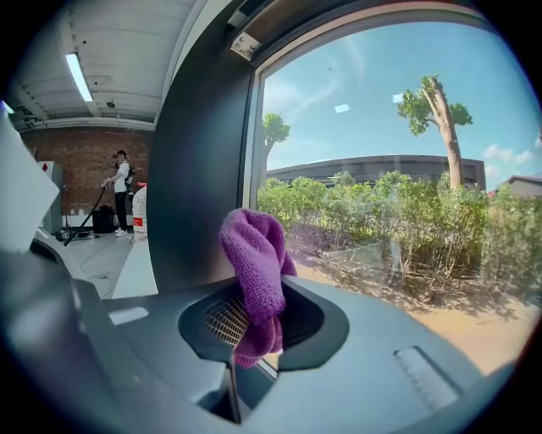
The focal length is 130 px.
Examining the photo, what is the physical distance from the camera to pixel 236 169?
0.574 feet

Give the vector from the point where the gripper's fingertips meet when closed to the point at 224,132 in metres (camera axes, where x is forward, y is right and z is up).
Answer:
(0.048, -0.054, 0.165)

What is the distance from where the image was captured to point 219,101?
140 mm

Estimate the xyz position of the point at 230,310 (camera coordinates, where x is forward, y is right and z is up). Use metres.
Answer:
(0.069, -0.025, -0.062)

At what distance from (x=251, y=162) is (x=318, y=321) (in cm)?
19.6

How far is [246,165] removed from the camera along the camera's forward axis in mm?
181

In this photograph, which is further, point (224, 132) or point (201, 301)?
point (224, 132)

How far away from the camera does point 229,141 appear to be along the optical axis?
0.16m

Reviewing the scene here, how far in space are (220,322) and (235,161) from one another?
0.18 meters

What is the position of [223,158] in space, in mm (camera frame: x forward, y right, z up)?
(160, -63, 74)

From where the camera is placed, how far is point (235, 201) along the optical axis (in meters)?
0.18

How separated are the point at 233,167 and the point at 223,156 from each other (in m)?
0.02

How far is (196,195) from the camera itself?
14.6cm

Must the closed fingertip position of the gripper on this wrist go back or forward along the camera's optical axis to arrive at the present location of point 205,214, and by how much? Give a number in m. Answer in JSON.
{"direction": "forward", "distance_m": 0.049}

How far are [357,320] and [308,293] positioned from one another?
0.100ft

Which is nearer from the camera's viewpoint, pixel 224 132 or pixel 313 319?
pixel 313 319

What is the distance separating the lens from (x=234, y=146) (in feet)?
0.55

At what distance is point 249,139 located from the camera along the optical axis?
17.8 cm

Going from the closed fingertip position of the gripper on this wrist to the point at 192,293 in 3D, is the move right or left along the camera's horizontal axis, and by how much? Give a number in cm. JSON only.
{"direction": "left", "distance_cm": 3.5}

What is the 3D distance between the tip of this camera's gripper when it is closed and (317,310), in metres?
0.06

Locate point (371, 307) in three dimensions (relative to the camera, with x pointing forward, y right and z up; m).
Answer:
(0.046, 0.052, -0.048)

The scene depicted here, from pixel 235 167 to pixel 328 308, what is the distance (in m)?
0.18

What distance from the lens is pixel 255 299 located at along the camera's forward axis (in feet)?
0.20
